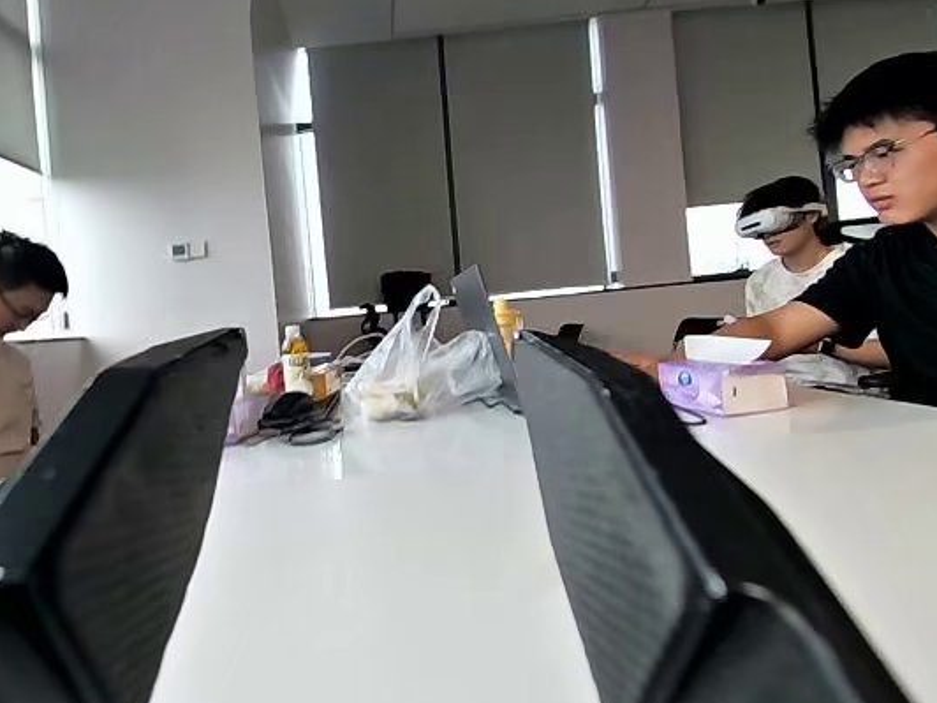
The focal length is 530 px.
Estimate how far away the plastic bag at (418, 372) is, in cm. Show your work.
Actual size: about 17.2 cm
Edge pixels: (380, 344), (459, 404)
Size in the image = sqrt((459 - 380)^2 + (404 - 344)^2) = 99 px
Depth = focal length * actual size / size in the image = 530 * 17.2 / 99 = 92.1 cm
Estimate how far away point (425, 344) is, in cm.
88.7
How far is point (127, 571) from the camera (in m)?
0.062
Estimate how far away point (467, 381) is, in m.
0.929
